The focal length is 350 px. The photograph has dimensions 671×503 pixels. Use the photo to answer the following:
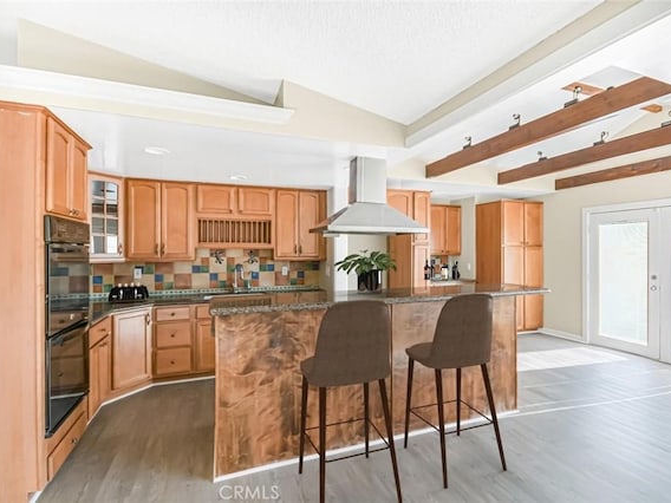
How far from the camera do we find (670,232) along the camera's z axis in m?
4.23

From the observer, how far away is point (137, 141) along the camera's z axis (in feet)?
9.13

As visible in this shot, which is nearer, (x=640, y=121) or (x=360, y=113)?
(x=360, y=113)

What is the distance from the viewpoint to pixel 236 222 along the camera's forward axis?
4623mm

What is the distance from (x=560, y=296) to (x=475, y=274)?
1.36m

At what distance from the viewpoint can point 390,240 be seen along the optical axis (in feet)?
17.4

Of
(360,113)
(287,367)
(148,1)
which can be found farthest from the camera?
(360,113)

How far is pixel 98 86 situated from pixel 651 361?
6408mm

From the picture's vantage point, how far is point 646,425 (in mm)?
2784

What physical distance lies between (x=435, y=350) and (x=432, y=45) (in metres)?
1.85

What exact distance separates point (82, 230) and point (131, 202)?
62.1 inches

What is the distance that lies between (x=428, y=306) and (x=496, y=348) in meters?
0.82

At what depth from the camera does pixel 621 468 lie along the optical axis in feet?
7.37

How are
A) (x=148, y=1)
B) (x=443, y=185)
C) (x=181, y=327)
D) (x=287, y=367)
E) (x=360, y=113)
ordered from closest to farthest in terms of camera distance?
(x=148, y=1) < (x=287, y=367) < (x=360, y=113) < (x=181, y=327) < (x=443, y=185)

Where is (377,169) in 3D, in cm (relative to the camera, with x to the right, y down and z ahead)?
(40, -77, 325)

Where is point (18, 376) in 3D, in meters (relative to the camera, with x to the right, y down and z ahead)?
(-1.80, 0.71, 2.04)

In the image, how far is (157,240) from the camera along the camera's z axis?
4.13 m

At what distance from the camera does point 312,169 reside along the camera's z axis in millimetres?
3626

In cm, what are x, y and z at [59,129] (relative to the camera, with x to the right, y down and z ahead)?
(-177, -79, 230)

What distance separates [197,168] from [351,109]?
5.70ft

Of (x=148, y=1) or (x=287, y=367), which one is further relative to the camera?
(x=287, y=367)

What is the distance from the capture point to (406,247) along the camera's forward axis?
16.2ft

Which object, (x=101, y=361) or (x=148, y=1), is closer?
(x=148, y=1)
